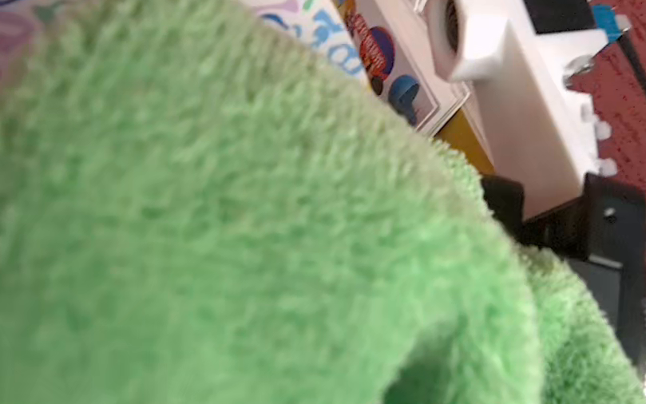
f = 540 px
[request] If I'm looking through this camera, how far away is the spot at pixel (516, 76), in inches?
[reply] 6.0 in.
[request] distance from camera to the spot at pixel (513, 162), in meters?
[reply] The camera is 0.160 m from the spot at pixel (513, 162).
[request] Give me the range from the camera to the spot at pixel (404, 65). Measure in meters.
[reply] 0.397 m.
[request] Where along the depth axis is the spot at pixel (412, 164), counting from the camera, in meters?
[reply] Its depth is about 0.062 m.
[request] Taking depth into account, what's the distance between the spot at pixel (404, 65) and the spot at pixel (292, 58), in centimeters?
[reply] approx 35.3 cm
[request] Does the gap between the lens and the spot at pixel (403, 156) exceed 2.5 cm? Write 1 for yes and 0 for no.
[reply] 1
